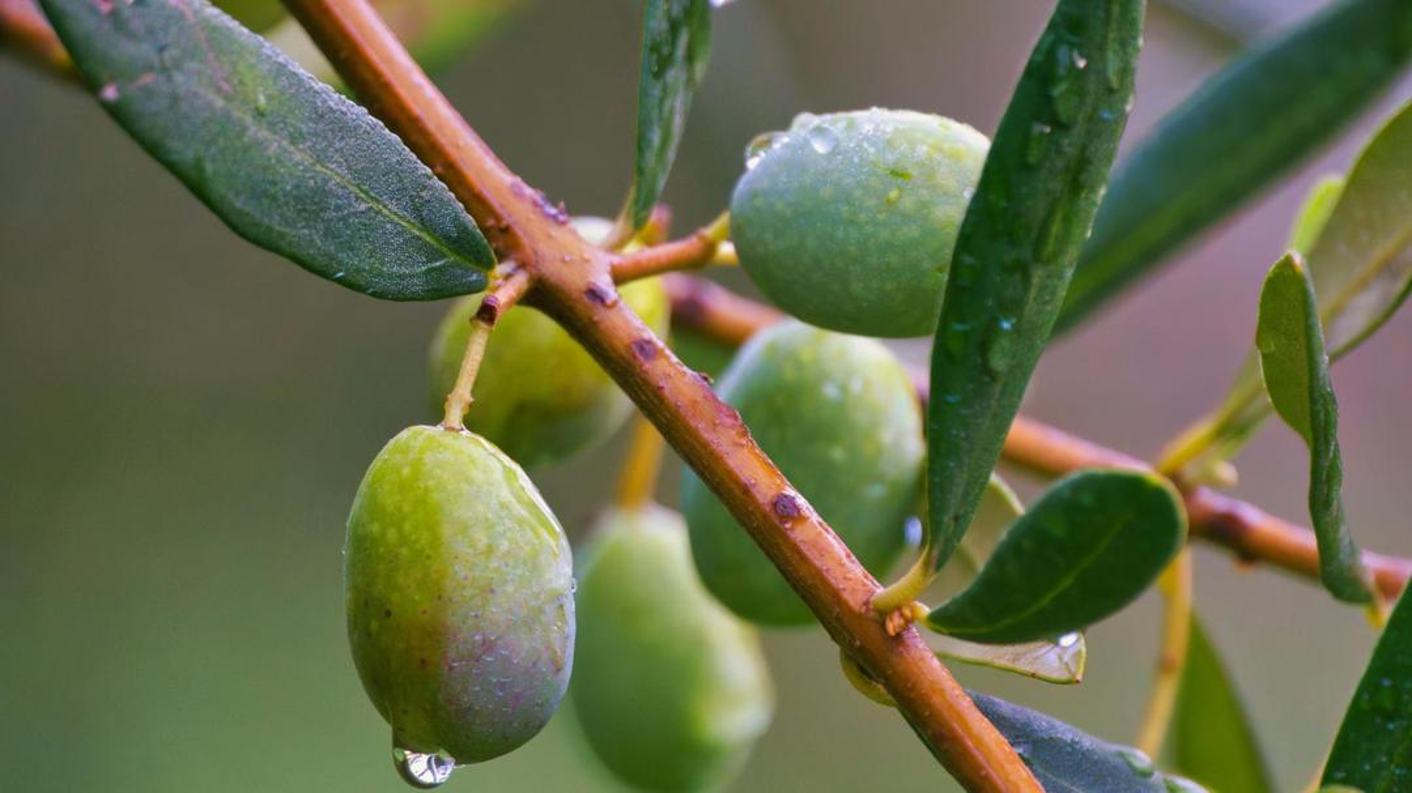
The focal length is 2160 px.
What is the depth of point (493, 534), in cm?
14.0
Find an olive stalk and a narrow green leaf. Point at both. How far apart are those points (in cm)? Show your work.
Olive stalk: at (479, 341), depth ~ 14.4 cm
Narrow green leaf: at (1309, 414), depth ~ 14.6 cm
Gap in the image plane ~ 5.6 cm
Depth gap = 14.6 - 14.4 = 0.2 cm
Total distance = sqrt(gap in the image plane**2 + depth gap**2) = sqrt(5.6**2 + 0.2**2) = 5.6 cm
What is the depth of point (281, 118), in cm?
13.5
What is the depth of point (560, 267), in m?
0.150
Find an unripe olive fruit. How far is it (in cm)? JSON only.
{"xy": [456, 596], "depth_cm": 13.9}
